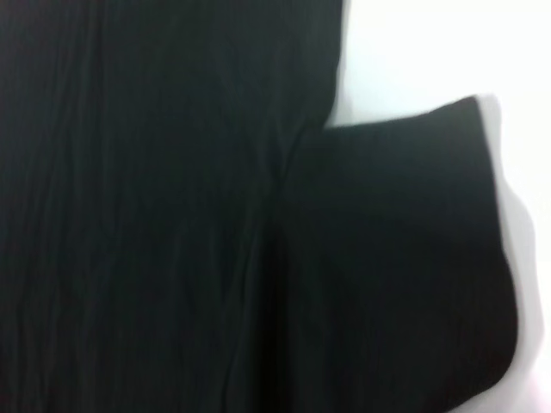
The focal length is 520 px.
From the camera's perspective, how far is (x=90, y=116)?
0.393 m

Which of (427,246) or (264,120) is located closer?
(427,246)

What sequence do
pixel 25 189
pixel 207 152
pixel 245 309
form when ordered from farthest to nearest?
pixel 25 189
pixel 207 152
pixel 245 309

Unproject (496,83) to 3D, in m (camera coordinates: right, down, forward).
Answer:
(0.095, -0.055, 0.231)

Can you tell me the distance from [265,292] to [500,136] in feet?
0.426

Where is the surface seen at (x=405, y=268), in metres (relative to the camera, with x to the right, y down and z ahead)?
(0.055, 0.027, 0.230)

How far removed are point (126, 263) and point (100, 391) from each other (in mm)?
75

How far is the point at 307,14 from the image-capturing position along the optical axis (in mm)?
302

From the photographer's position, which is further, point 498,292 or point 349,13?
point 349,13

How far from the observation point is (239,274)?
27.2cm

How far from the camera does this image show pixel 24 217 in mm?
405

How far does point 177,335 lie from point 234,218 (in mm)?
70

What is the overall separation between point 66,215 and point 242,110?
6.25 inches

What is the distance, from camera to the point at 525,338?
19.9 centimetres

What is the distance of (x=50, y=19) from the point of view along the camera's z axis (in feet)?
1.551

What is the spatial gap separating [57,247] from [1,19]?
1.021ft

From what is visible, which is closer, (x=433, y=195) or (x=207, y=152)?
(x=433, y=195)

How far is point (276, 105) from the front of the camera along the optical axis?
294 millimetres

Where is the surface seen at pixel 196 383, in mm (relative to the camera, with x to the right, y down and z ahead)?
(-43, 89, 267)

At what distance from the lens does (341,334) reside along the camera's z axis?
23.7 cm

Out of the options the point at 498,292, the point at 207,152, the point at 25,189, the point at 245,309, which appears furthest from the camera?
the point at 25,189

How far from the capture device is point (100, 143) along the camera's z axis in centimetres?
37.7
